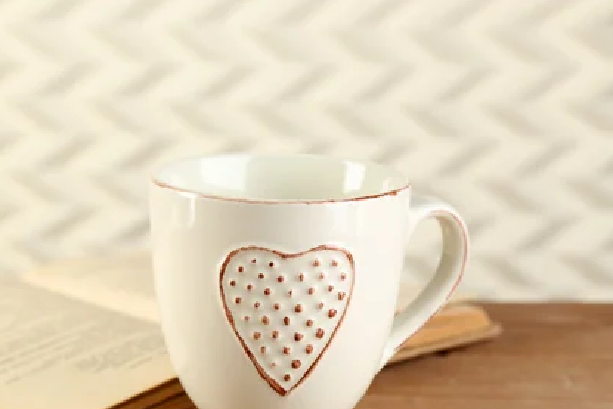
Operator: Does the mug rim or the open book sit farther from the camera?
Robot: the open book
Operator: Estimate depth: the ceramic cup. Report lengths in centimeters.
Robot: 57.5 cm
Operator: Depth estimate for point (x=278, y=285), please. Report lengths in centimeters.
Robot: 57.2 cm
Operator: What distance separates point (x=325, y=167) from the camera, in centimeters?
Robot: 63.5 cm
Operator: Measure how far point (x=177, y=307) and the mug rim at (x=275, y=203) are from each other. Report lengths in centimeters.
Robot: 5.5 cm
